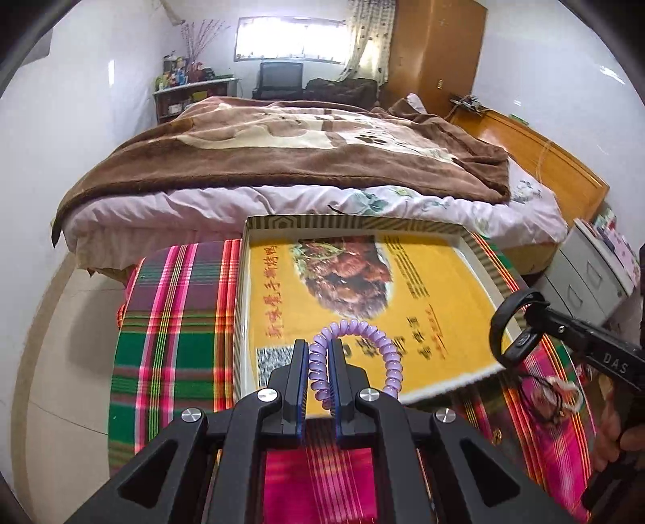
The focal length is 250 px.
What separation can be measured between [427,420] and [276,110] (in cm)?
139.4

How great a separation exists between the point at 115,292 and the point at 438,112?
97.54 inches

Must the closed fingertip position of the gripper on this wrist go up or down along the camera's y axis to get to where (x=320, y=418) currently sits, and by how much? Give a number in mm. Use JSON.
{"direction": "down", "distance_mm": 70}

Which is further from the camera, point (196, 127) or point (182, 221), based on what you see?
point (196, 127)

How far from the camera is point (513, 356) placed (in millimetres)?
138

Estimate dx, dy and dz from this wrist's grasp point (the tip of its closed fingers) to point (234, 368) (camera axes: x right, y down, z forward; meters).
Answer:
(-0.061, 0.028, 0.034)

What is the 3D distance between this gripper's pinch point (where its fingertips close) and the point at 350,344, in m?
0.099

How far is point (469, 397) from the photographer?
0.640ft

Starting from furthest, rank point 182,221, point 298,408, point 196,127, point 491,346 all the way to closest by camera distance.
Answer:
1. point 196,127
2. point 182,221
3. point 491,346
4. point 298,408

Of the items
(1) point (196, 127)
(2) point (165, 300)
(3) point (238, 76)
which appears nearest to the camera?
(2) point (165, 300)

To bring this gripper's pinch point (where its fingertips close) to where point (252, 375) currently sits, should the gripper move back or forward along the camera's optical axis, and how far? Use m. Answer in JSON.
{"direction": "forward", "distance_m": 0.064}

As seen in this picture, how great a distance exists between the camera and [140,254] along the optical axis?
0.451m

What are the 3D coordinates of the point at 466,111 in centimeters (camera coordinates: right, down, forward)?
(121.1, -140.0, 140.9)

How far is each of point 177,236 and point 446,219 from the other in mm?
631

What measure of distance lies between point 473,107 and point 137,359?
2256mm

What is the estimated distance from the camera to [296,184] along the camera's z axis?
52.8 centimetres

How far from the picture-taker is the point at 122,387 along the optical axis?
16.0 centimetres

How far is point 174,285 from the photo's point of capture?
9.74 inches

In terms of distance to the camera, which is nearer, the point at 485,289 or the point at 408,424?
the point at 408,424

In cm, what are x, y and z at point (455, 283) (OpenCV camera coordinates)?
(18.3, 0.2, 29.8)

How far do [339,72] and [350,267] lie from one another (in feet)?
8.498

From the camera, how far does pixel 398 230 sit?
336 mm

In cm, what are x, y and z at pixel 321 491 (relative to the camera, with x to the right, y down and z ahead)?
(0.2, 15.7, 13.6)

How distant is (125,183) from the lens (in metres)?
0.400

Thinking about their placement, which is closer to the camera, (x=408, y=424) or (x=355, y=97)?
(x=408, y=424)

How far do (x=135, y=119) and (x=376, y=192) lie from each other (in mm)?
2010

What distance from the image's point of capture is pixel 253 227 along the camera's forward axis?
298 mm
